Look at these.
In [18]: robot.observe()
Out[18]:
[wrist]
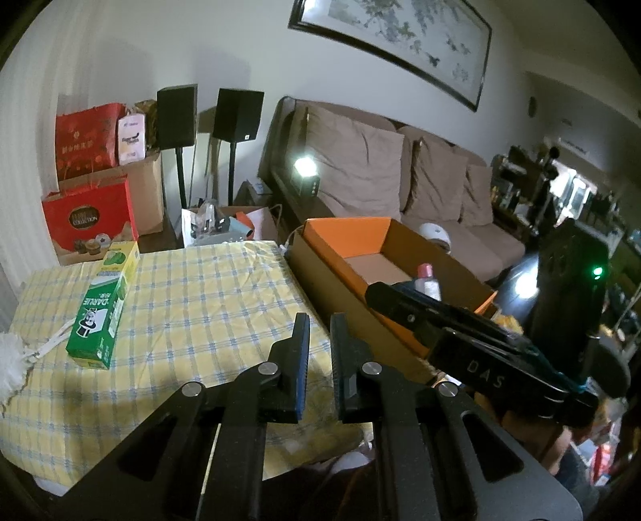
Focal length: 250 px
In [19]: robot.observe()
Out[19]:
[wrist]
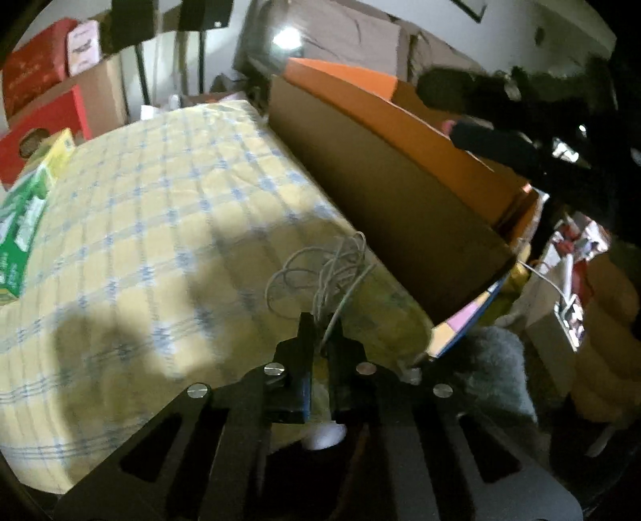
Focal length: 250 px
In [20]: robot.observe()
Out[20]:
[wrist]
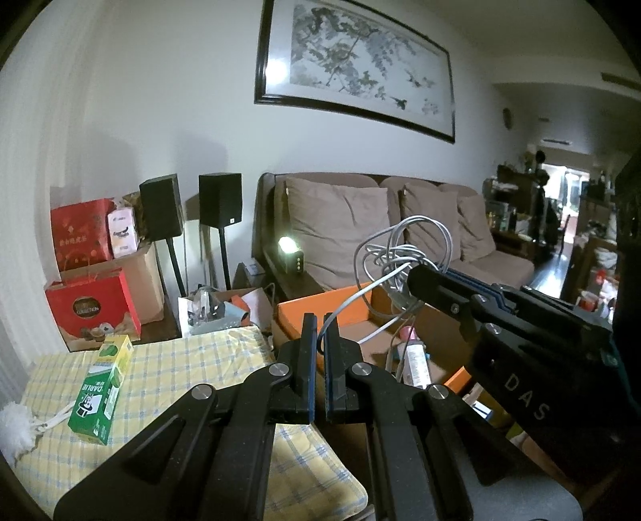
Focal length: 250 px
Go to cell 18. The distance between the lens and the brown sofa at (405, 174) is 125.6 cm.
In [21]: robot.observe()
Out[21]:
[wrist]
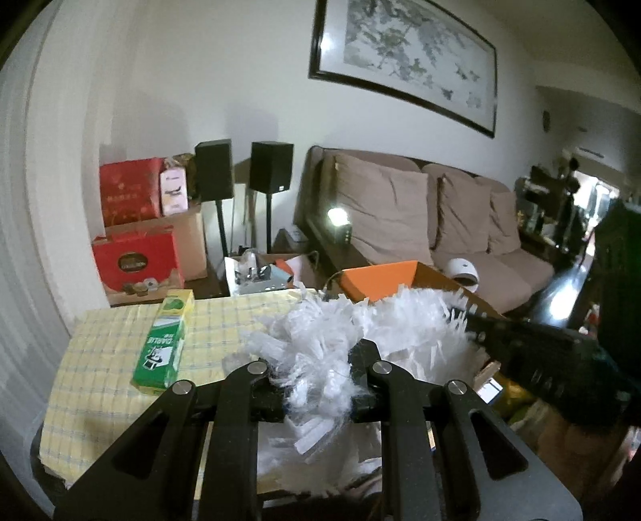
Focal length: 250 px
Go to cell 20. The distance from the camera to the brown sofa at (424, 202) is 133.3 cm.
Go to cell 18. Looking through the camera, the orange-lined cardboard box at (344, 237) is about 49.2 cm away.
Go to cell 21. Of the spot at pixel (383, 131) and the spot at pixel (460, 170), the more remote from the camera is the spot at pixel (460, 170).
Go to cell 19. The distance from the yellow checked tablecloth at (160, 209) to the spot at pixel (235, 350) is 13.1 cm.
